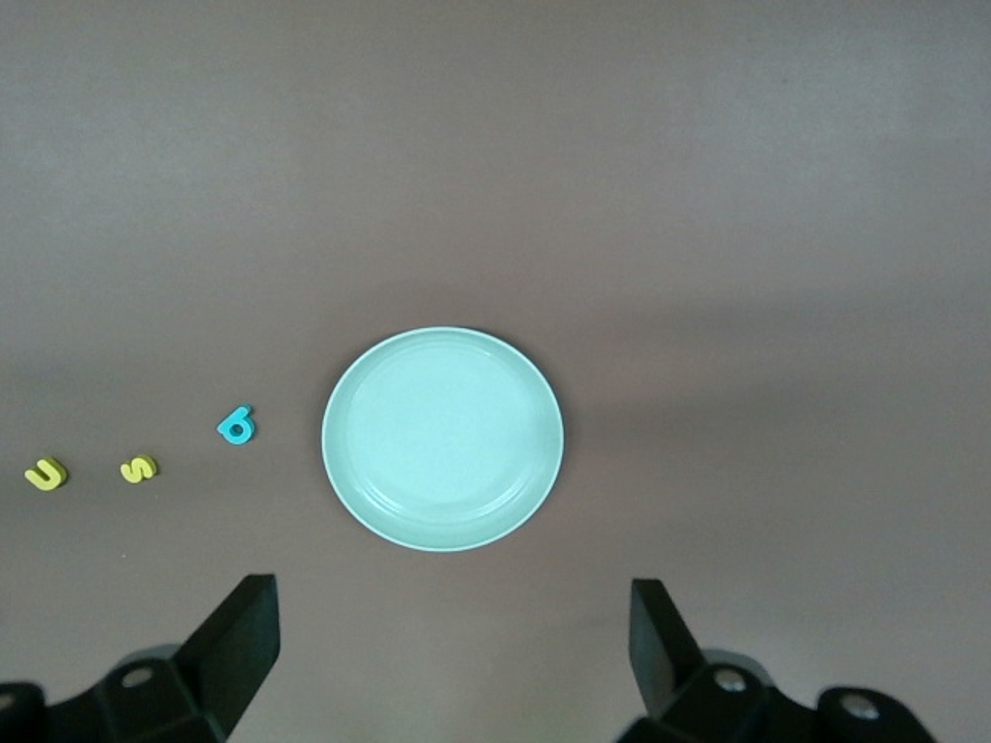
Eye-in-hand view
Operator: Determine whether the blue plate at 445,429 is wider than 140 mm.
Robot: yes
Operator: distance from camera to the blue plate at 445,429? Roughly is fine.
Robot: around 511 mm
